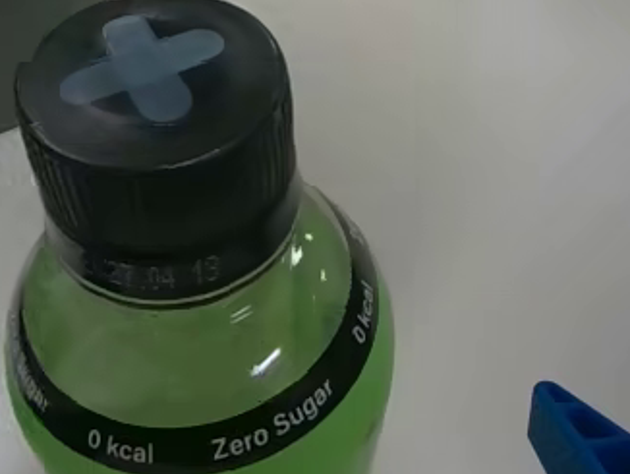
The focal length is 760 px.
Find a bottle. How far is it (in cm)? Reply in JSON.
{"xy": [201, 399], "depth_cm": 9.7}
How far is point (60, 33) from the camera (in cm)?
8.6
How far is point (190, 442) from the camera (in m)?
0.098
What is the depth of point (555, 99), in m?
0.362
